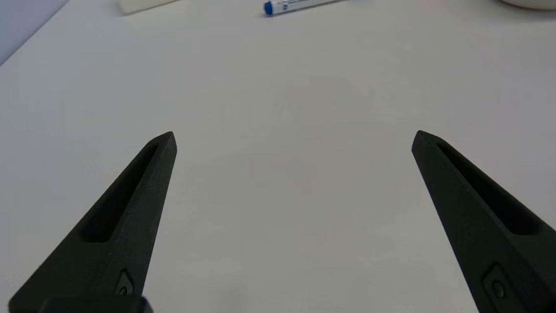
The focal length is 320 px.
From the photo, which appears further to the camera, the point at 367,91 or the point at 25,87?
the point at 25,87

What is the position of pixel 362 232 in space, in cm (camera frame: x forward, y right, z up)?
(18.5, 5.0, -4.5)

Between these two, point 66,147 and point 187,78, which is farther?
point 187,78

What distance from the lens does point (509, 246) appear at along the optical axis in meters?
0.072

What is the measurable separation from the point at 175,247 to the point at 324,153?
11.7cm

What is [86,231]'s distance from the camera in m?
0.075

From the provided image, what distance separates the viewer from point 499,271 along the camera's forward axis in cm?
7.6

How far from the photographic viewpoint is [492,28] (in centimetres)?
32.8

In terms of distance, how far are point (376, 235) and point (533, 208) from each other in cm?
9.6

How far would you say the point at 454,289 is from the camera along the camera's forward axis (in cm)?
16.1

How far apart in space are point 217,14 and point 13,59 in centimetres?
23.8

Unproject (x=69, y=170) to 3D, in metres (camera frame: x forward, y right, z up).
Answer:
(0.234, -0.157, -0.010)

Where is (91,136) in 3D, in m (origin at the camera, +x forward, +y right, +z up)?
(0.257, -0.154, 0.017)

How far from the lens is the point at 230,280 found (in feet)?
0.562

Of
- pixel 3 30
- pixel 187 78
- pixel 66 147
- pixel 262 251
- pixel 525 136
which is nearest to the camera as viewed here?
pixel 262 251

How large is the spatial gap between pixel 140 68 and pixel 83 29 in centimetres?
14.6

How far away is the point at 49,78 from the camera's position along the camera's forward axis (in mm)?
322

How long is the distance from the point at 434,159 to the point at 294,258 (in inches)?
3.95

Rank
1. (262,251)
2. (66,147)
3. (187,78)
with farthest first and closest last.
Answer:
(187,78) > (66,147) > (262,251)

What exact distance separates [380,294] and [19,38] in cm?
47.8

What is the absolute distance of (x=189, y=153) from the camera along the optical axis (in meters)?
0.237

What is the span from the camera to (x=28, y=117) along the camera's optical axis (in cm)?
28.0

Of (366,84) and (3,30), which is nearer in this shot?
(366,84)
